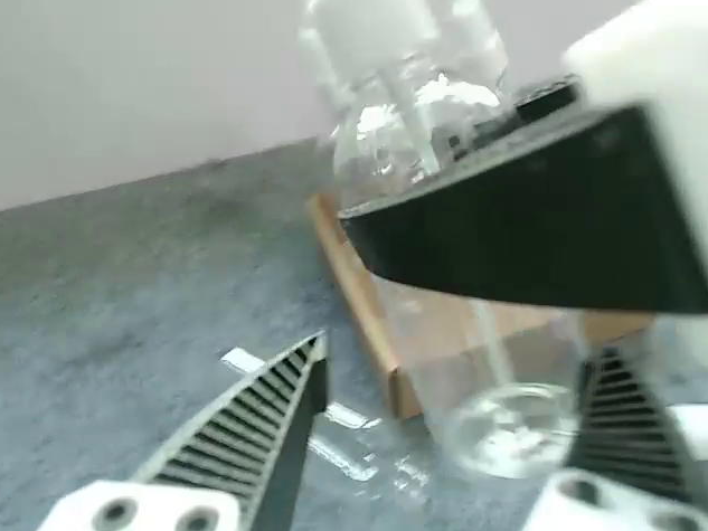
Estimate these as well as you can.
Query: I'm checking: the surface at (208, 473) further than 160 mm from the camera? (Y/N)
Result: N
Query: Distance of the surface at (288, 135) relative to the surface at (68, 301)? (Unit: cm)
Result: The distance is about 22.6 cm.
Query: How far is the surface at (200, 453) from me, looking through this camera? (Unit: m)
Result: Roughly 0.088 m.
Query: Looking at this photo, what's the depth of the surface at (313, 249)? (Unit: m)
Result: The surface at (313, 249) sits about 0.340 m away.
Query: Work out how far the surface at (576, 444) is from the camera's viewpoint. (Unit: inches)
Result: Roughly 3.5 in from the viewpoint.
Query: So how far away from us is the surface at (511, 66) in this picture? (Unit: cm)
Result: 47.0 cm.
